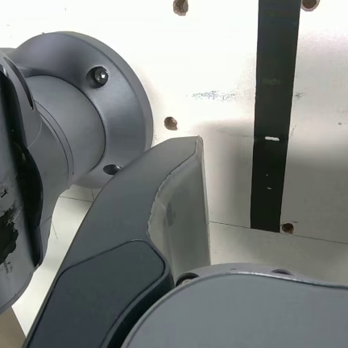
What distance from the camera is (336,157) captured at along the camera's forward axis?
17.1 centimetres

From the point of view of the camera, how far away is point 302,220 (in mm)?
199

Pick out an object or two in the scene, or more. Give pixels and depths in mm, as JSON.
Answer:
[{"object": "strip", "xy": [274, 104], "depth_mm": 169}]

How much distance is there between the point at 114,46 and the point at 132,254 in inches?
5.90

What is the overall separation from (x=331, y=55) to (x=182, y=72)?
0.260 ft

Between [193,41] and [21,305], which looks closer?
[193,41]

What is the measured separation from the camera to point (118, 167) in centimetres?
20.8

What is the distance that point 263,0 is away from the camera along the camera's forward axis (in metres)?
0.147

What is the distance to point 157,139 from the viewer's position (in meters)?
0.207

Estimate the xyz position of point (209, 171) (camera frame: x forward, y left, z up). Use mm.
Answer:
(205, -24, 1)

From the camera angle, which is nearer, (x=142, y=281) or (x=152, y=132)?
(x=142, y=281)

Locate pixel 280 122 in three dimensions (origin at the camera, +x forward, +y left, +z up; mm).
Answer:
(173, -60, 29)

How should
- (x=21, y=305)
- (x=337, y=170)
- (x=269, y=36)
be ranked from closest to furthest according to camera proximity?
(x=269, y=36) < (x=337, y=170) < (x=21, y=305)

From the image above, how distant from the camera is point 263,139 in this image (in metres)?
0.182

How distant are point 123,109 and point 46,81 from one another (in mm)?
43

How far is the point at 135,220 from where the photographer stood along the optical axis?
0.081 m

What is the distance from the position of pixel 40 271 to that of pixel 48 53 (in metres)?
0.239

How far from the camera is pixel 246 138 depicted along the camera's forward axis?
18.5 centimetres
